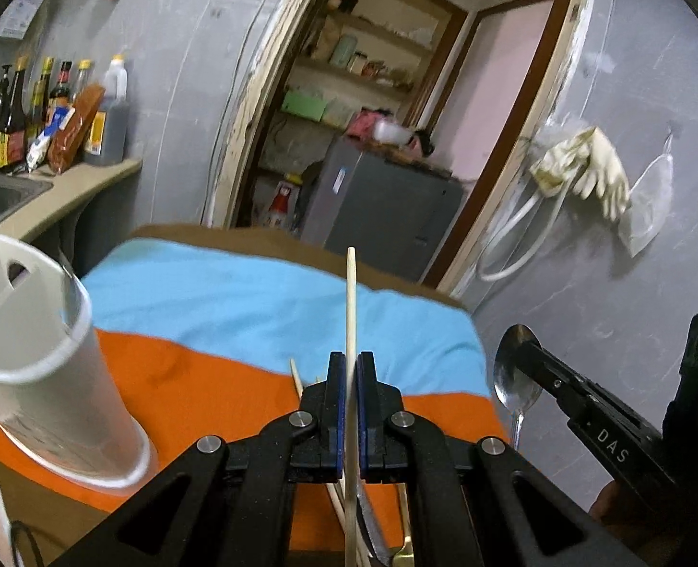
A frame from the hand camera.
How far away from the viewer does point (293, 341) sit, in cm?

27.8cm.

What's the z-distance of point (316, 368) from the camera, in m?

0.269m.

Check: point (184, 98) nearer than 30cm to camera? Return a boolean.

False

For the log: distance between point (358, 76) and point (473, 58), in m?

0.735m.

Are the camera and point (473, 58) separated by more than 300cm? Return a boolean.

False

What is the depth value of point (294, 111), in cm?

150.3cm.

